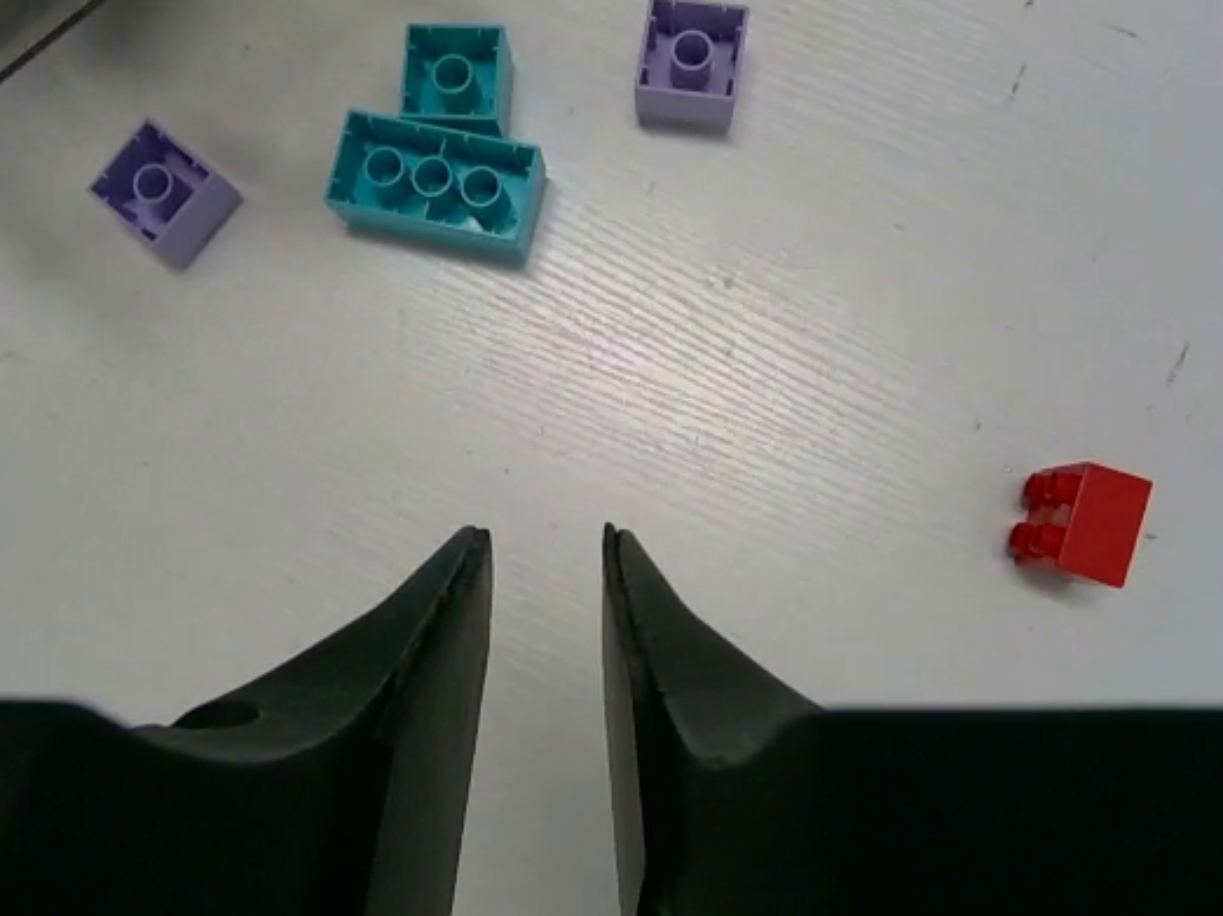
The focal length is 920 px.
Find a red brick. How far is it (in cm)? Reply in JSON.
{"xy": [1083, 521], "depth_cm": 25.5}
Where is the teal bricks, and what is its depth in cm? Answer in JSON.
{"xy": [436, 181], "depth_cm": 29.8}
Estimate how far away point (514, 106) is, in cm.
31.1
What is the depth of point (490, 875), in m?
0.29
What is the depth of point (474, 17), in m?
0.32
